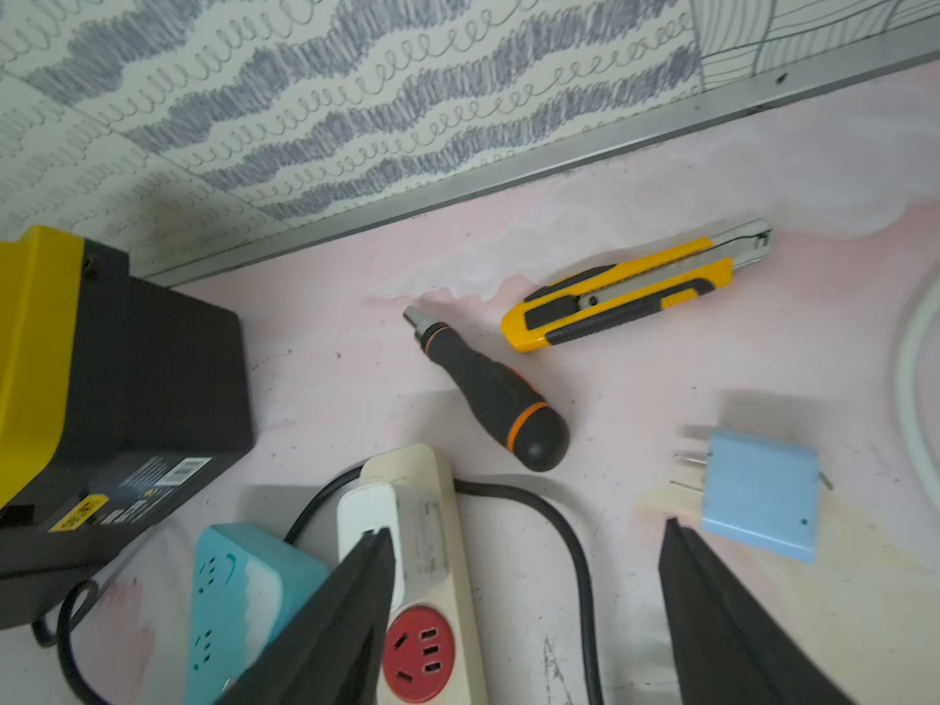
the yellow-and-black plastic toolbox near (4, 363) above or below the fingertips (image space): above
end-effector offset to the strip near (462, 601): 1.3 in left / 5.8 in down / 3.2 in forward
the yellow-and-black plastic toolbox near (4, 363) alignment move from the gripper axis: 12.1 in left / 2.2 in down
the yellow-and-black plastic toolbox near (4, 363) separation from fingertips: 13.6 in
